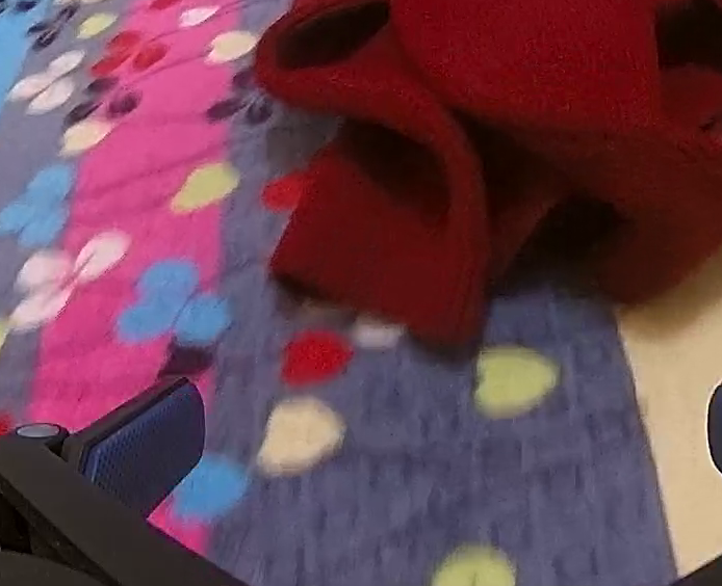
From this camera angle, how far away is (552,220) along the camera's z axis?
0.40 m

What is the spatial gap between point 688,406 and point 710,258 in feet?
0.29

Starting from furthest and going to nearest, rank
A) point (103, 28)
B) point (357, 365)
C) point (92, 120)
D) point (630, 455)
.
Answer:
point (103, 28)
point (92, 120)
point (357, 365)
point (630, 455)

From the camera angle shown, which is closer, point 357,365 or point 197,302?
point 357,365

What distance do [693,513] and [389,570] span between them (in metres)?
0.14

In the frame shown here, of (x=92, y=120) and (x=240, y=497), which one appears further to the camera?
(x=92, y=120)

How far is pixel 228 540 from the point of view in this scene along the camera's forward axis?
1.142 feet

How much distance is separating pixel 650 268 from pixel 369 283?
5.51 inches

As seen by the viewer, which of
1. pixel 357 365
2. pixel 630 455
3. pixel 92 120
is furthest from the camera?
pixel 92 120

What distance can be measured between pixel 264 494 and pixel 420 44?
0.830 feet

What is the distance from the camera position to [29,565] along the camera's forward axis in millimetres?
68

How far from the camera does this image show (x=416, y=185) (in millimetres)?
417

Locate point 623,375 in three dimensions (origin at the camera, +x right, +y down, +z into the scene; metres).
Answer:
(0.124, 0.041, 0.355)

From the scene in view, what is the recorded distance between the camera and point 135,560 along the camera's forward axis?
0.239ft

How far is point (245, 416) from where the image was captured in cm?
38.5

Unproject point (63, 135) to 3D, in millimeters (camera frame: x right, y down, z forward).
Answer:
(-227, -112, 548)

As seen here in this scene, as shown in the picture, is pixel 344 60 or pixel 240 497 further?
pixel 344 60

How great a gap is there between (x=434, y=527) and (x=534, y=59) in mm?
245

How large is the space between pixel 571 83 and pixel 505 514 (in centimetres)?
21.6

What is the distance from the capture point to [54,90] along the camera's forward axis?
0.59 metres

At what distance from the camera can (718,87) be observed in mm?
422

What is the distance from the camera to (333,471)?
35.9cm

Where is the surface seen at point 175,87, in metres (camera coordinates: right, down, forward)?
(-0.142, -0.150, 0.559)
